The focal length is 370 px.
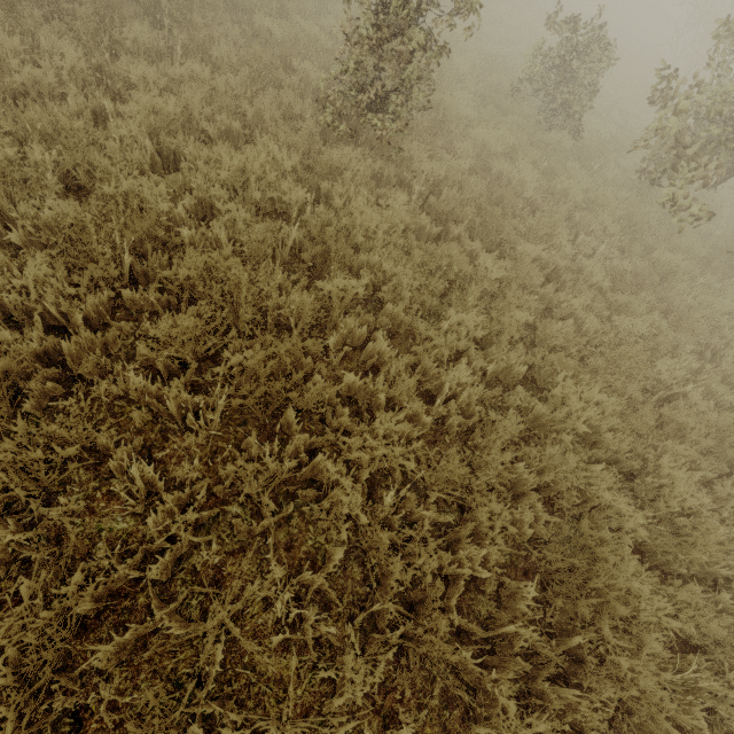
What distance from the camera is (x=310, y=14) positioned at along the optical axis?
8000 millimetres

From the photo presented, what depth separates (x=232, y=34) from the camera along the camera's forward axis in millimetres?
6121

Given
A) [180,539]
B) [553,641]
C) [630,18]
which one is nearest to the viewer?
[180,539]

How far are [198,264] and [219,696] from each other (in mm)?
2982

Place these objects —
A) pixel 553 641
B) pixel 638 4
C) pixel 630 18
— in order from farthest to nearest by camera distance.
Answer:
pixel 638 4 > pixel 630 18 > pixel 553 641

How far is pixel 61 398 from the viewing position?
2680 mm

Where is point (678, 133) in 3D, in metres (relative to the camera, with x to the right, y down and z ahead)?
(5.13, -3.85, 6.05)

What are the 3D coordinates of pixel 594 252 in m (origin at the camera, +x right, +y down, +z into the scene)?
(4.06, -2.04, 6.55)

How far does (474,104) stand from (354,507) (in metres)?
9.34

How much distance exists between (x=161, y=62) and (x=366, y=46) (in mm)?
3645

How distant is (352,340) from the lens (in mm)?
3818

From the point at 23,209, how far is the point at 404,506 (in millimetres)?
4104

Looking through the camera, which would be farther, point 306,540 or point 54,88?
point 54,88

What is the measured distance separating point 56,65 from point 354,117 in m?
3.68

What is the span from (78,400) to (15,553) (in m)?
1.07

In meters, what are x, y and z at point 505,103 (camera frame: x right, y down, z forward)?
(3.18, -6.05, 8.44)

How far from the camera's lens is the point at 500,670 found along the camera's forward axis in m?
2.47

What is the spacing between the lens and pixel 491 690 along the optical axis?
7.84 feet

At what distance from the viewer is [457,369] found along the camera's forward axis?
150 inches

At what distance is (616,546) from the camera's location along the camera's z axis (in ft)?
9.09

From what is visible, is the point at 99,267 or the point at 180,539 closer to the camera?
the point at 180,539

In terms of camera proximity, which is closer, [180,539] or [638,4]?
[180,539]

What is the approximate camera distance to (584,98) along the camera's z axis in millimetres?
7938
